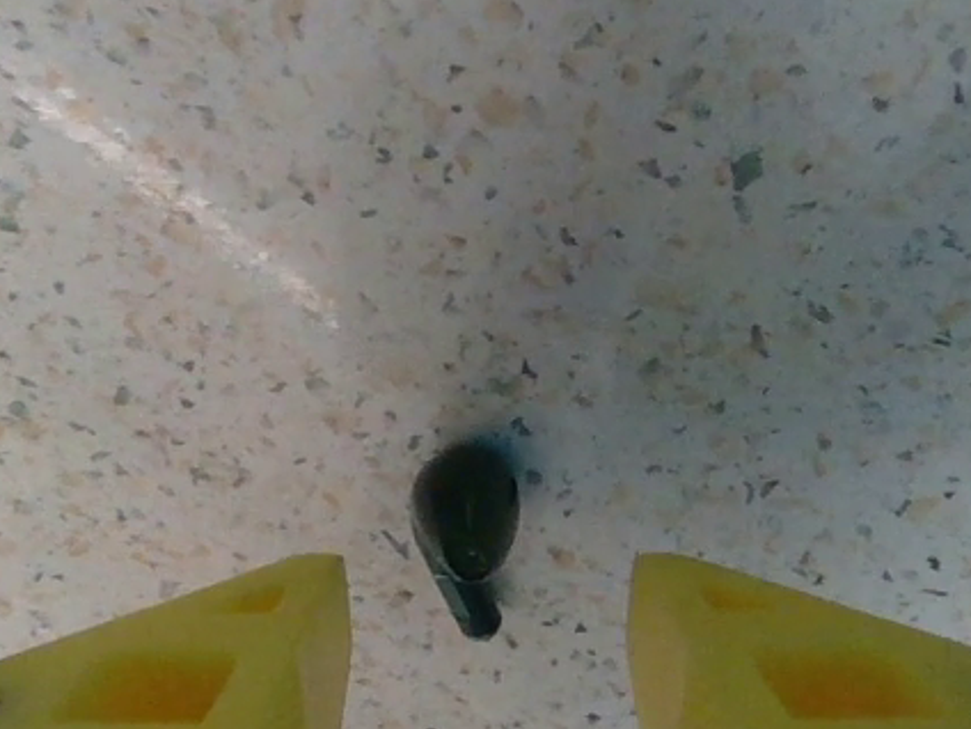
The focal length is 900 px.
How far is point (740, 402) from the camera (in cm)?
10.8
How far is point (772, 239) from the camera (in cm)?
9.8
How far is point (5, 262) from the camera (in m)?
0.11
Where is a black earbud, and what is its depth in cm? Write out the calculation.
Position in the image: (463, 516)
Endpoints: (415, 537), (514, 537)
Size in the image = 514 − 415 = 99 px
Actual size ≈ 1.2 cm
Depth = focal length × actual size ÷ size in the image = 900 × 1.2 ÷ 99 = 10.9 cm
